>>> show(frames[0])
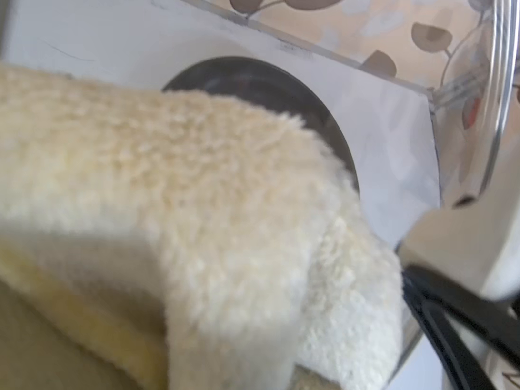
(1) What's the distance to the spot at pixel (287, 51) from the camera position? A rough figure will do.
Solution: 57 cm
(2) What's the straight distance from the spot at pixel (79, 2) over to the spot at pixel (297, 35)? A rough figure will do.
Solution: 38 cm
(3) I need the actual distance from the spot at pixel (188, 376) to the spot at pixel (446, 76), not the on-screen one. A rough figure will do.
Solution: 84 cm
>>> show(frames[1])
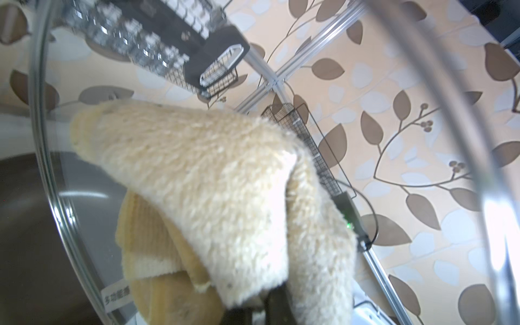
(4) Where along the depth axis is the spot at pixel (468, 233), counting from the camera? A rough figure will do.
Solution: 48 cm
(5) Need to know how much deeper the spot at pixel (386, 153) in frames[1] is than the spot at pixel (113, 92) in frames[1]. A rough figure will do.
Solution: 11 cm
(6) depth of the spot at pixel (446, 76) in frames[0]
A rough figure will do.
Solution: 74 cm
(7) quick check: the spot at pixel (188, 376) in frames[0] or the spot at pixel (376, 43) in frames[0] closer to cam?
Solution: the spot at pixel (188, 376) in frames[0]
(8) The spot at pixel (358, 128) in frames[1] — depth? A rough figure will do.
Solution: 61 cm
